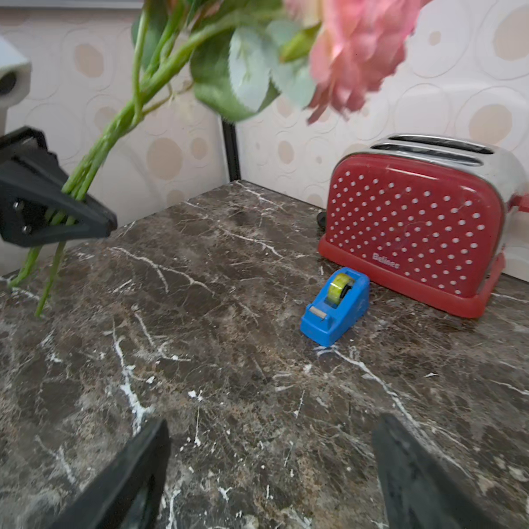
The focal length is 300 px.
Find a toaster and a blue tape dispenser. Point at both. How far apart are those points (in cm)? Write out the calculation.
Toaster: at (426, 197), depth ≈ 38.7 cm
Blue tape dispenser: at (340, 303), depth ≈ 42.2 cm
Offset in the image plane ≈ 17.0 cm
Depth offset = 42.2 - 38.7 = 3.5 cm
Straight-line distance = √(offset in the image plane² + depth offset²) = √(17.0² + 3.5²) = 17.4 cm
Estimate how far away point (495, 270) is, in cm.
45.6
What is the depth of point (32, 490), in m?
0.30
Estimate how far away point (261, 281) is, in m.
0.53
